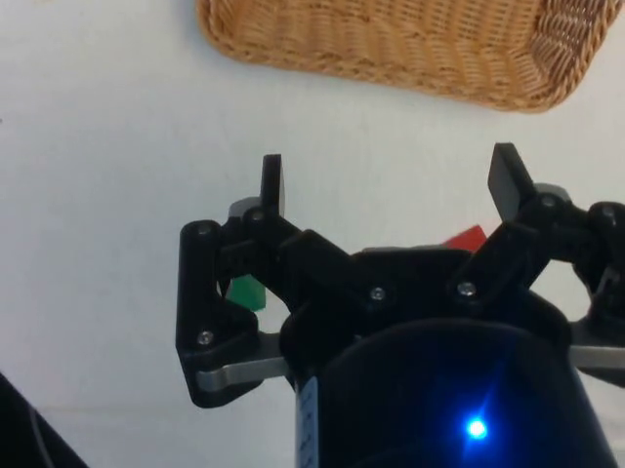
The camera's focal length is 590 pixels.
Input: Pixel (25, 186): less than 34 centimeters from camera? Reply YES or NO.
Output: NO
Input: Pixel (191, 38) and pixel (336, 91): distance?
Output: about 12.6 centimeters
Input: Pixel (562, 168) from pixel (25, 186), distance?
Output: about 50.7 centimeters
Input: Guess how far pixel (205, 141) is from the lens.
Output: about 52.9 centimeters
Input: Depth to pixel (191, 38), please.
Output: about 47.2 centimeters
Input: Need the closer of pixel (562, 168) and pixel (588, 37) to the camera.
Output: pixel (588, 37)
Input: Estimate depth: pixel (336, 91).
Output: about 51.2 centimeters
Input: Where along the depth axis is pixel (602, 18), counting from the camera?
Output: about 43.8 centimeters
